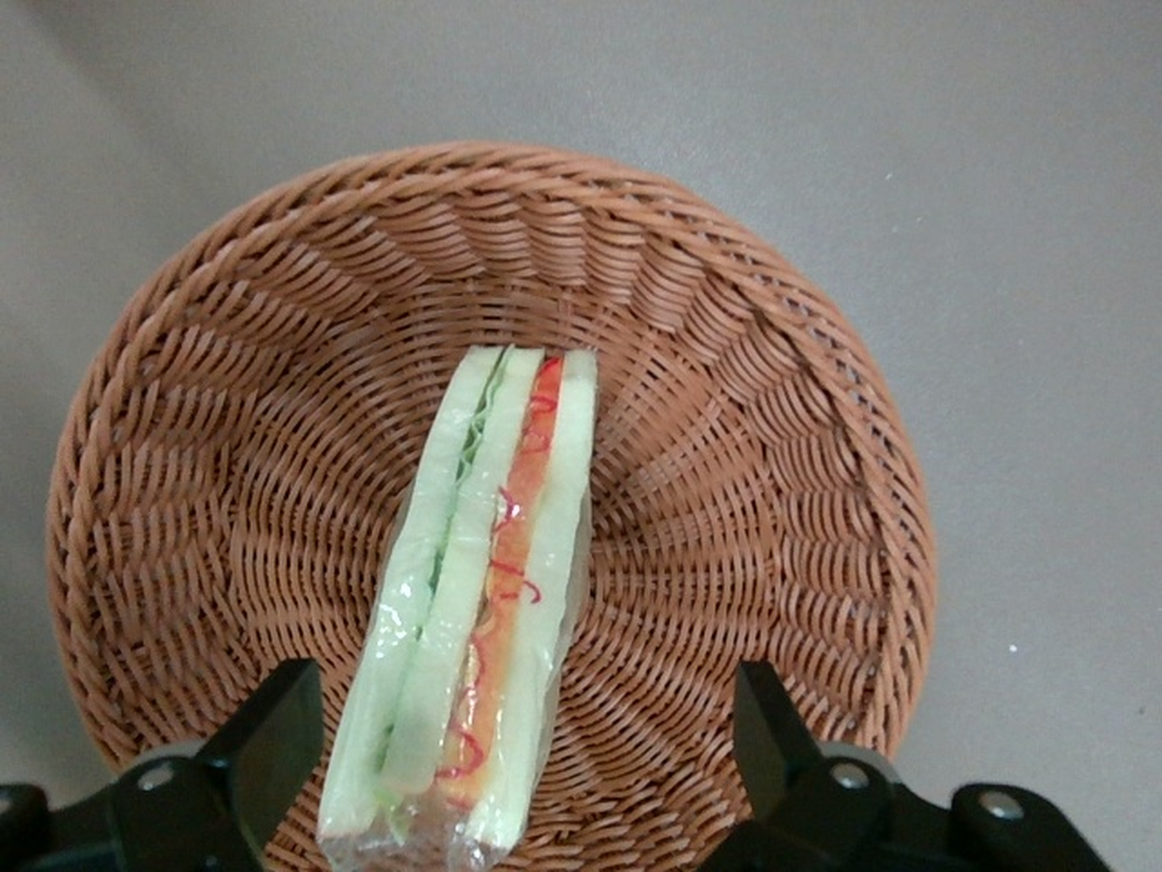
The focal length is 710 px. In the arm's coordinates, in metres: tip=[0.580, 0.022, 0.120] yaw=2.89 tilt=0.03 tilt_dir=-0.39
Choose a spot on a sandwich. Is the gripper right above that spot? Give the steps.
Sandwich: at (483, 600)
Going straight down, the gripper lands at: (541, 633)
Error right in the picture ≈ -0.015 m
Error up in the picture ≈ 0.007 m
Picture right, in the arm's axes = (cos(yaw), sin(yaw)) = (cos(2.89), sin(2.89)) = (-0.969, 0.249)
Picture up, in the arm's axes = (-sin(yaw), cos(yaw)) = (-0.249, -0.969)
Move = error right × picture right + error up × picture up = -0.015 × (-0.969, 0.249) + 0.007 × (-0.249, -0.969) = (0.013, -0.011) m
Goal = tip + move = (0.580, 0.022) + (0.013, -0.011) = (0.593, 0.011) m
Length of the move = √(0.013² + (-0.011)²) = 0.017 m
Lined up (within 0.02 m)? 0.017 < 0.02, so yes
